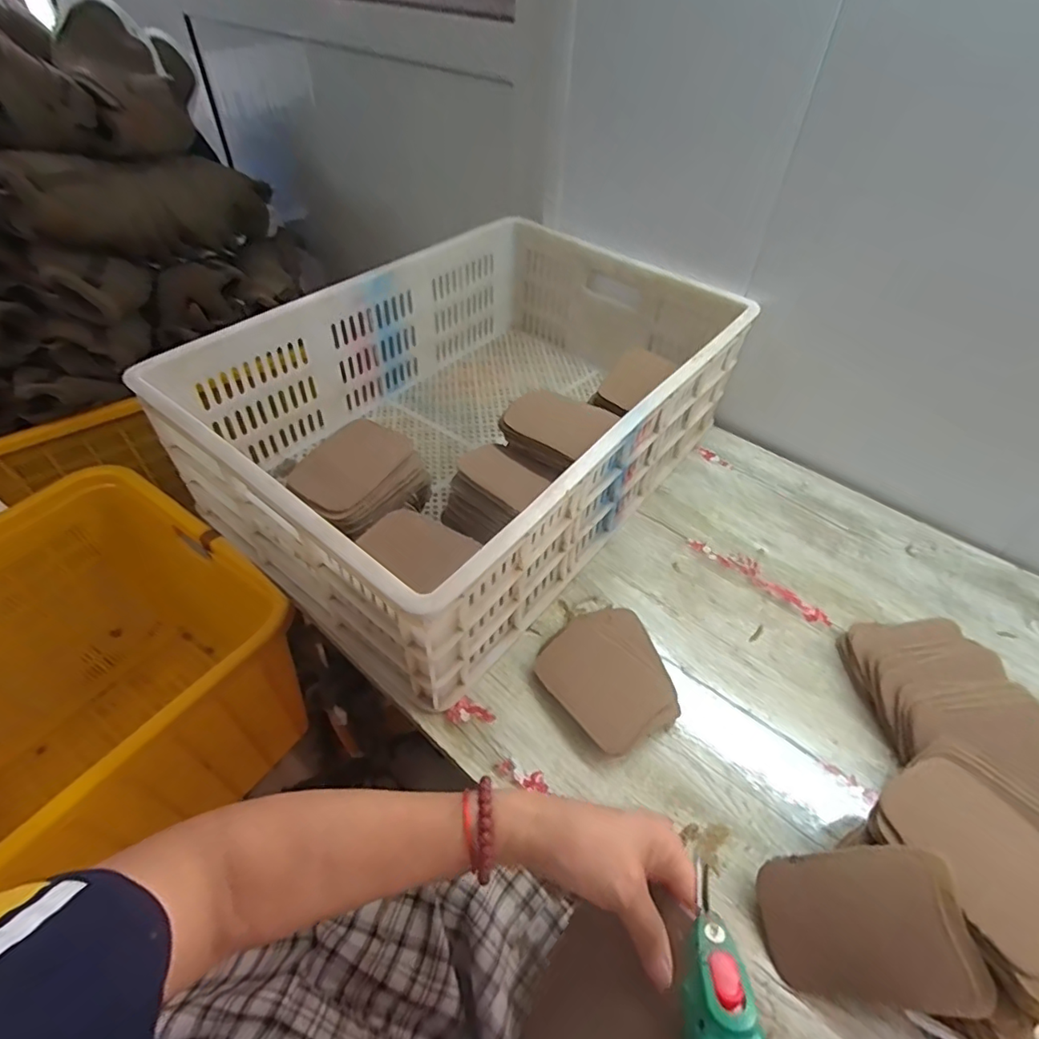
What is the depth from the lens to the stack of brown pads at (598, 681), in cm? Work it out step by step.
Edge pixels: (571, 618), (646, 741)
Real size across the view ≈ 13.9 cm
Size in pixels = √((646 - 571)² + (741 - 618)²) = 144 px
Focal length ≈ 550 px
Distance from the camera = focal length · real size / size in pixels = 550 · 13.9 / 144 = 53.1 cm
